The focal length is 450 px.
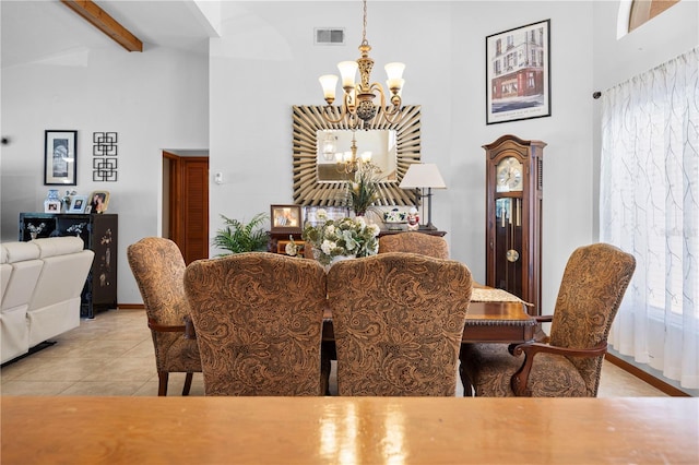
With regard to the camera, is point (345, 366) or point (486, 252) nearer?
point (345, 366)

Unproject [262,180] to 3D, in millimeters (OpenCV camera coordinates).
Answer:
(-931, -556, 4844)

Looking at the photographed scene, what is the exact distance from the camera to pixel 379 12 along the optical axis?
4.80 metres

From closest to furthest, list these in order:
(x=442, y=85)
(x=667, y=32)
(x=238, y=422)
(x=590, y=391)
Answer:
(x=238, y=422), (x=590, y=391), (x=667, y=32), (x=442, y=85)

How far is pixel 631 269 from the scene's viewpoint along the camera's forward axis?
1.74 m

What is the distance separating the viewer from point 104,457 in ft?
1.01

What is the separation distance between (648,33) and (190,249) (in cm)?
578

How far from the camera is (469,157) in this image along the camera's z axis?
4.71 meters

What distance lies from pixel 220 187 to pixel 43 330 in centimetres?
206

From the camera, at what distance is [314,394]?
4.97ft

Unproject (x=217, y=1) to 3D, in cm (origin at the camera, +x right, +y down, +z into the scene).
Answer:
(-138, -242, 473)

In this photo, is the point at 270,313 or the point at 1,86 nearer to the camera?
the point at 270,313

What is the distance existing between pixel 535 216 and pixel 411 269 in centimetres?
291

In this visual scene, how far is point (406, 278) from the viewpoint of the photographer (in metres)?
1.37

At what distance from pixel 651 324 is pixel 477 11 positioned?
3392 millimetres

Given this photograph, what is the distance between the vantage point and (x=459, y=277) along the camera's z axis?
4.54 ft

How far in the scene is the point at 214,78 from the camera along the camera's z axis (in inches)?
189

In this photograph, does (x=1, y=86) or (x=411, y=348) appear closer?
(x=411, y=348)

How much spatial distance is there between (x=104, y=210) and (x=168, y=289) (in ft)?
12.0

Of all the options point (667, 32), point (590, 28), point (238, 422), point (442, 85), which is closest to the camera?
point (238, 422)

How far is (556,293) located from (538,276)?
16.7 inches

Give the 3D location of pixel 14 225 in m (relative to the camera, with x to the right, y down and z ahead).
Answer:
(-4.17, -0.09, 5.62)

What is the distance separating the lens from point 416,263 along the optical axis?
1.36 metres
